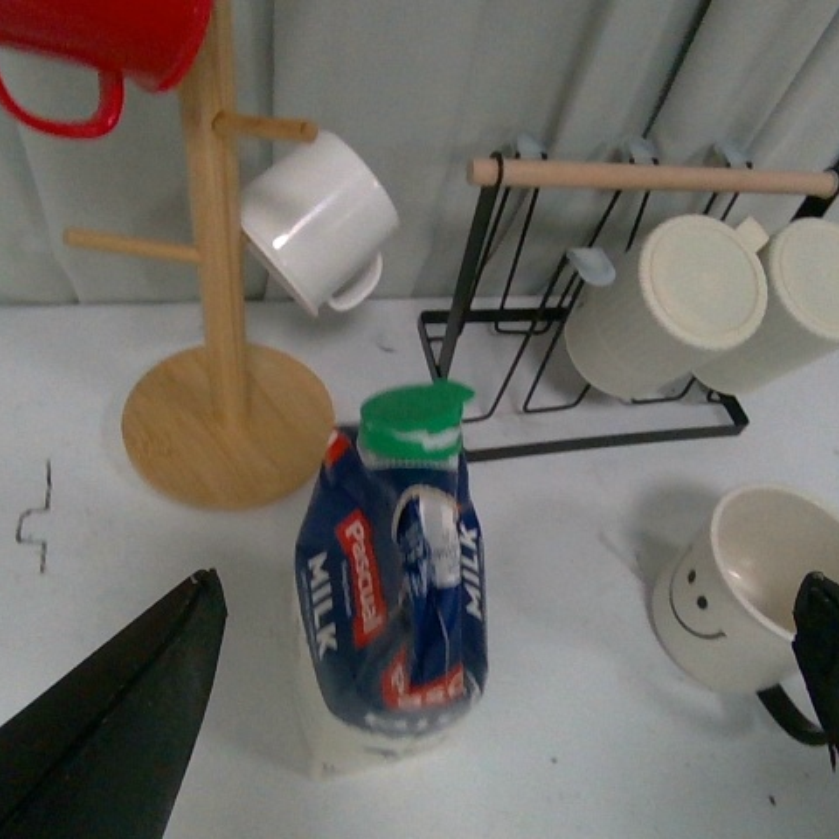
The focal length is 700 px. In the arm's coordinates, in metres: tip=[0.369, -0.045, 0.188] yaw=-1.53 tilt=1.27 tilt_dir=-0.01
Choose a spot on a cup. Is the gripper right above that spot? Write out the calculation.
Cup: pixel (318, 214)
Going straight down, the gripper lands: below the image
Error right in the image ≈ -0.048 m
Error up in the image ≈ 0.250 m
Image right, in the arm's axes = (cos(yaw), sin(yaw)) = (cos(-1.53), sin(-1.53)) = (0.041, -0.999)
Image up, in the arm's axes = (-sin(yaw), cos(yaw)) = (0.999, 0.041)
Move = error right × image right + error up × image up = -0.048 × (0.041, -0.999) + 0.250 × (0.999, 0.041) = (0.248, 0.058) m
New position = tip + move = (0.369, -0.045) + (0.248, 0.058) = (0.617, 0.013) m
Distance to move = √(0.248² + 0.058²) = 0.255 m
Lined up (within 0.02 m)? 0.255 ≥ 0.02, so no
